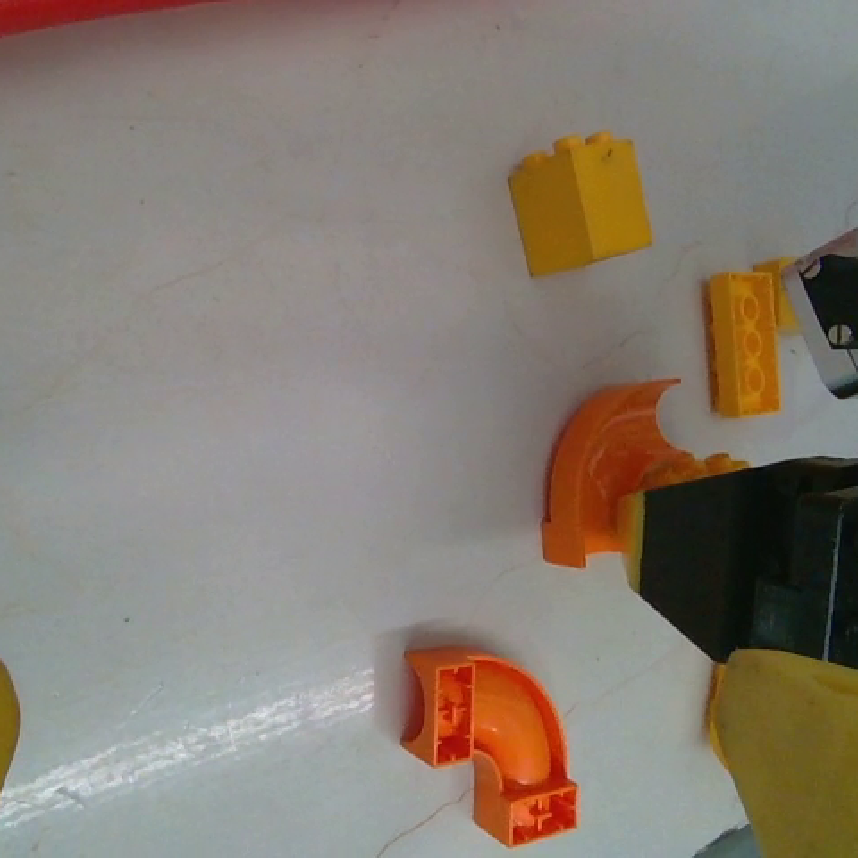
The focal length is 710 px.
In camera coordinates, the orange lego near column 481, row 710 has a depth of 23.4 cm.
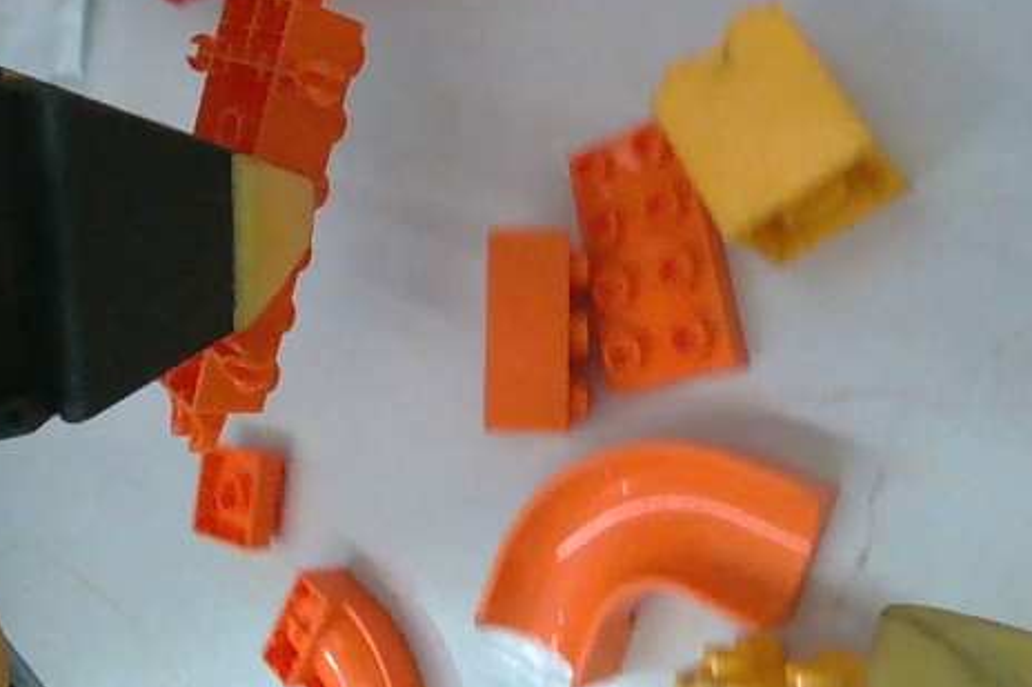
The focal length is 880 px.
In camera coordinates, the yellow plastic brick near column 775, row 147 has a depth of 16.8 cm.
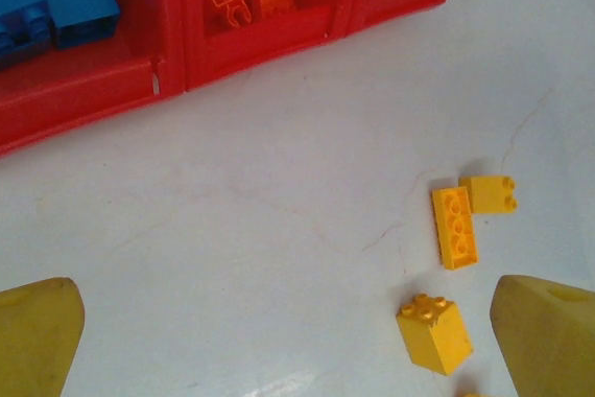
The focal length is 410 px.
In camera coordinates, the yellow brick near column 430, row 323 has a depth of 27.6 cm.
